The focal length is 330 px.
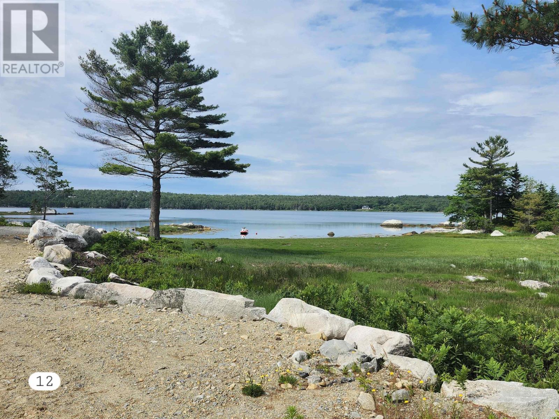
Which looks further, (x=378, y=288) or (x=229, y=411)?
(x=378, y=288)

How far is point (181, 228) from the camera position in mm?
53500

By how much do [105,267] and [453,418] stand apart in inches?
433

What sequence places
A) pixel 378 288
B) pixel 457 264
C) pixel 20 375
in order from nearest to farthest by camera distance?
1. pixel 20 375
2. pixel 378 288
3. pixel 457 264

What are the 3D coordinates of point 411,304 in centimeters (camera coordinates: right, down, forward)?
(235, 169, 593)

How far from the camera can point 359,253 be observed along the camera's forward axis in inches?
886

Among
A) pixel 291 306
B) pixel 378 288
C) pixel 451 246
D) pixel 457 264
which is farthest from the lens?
pixel 451 246

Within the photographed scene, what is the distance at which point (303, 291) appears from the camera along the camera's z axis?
24.6 feet

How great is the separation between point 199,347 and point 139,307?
2.76 metres

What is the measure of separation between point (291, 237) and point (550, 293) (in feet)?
103

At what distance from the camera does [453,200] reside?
194 feet

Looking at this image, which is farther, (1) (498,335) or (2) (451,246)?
(2) (451,246)

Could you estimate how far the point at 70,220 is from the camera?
59.5 metres

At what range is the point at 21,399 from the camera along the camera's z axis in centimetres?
359

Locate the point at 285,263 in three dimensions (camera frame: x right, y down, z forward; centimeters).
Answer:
(28, 249, 1548)

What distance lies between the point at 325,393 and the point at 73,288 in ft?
22.8

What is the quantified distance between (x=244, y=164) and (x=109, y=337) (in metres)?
19.0

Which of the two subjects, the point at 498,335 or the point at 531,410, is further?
the point at 498,335

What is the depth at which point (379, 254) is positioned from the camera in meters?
21.9

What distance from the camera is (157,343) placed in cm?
525

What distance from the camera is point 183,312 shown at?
6.86 meters

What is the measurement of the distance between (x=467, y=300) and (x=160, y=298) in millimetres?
7734

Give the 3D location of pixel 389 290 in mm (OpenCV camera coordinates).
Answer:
(3173, 2336, 9641)
